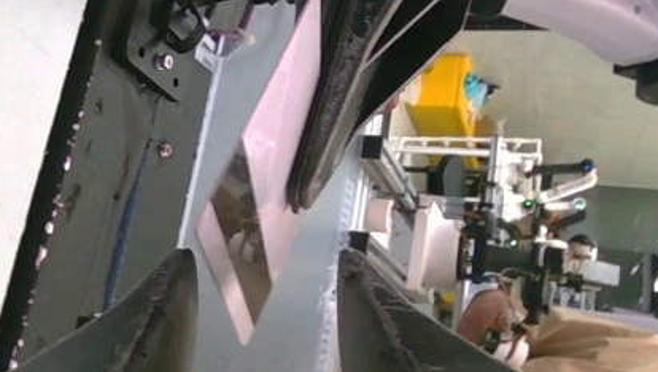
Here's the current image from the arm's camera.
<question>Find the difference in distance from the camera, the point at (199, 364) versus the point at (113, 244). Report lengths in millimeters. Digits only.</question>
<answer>111</answer>
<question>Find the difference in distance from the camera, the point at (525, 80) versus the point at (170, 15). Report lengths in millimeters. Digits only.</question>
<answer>4184</answer>
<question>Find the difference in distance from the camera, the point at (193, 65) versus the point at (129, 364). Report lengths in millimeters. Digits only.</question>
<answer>354</answer>
